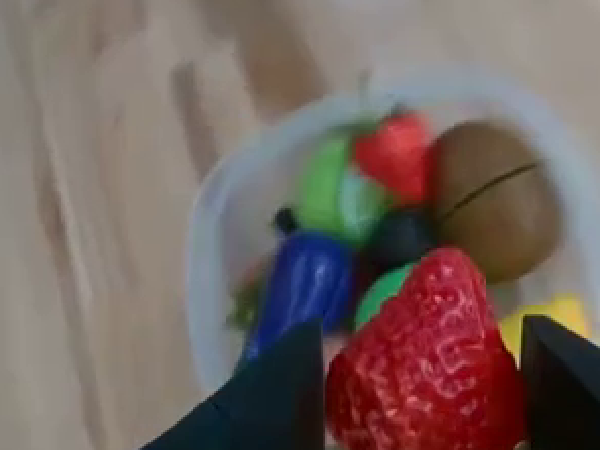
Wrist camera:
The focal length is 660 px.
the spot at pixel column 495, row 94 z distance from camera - 0.301 m.
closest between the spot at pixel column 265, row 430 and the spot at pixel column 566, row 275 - The spot at pixel column 265, row 430.
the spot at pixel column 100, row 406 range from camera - 0.349 m.
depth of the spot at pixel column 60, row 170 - 0.403 m.
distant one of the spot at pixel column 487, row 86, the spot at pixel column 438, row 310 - The spot at pixel column 487, row 86.
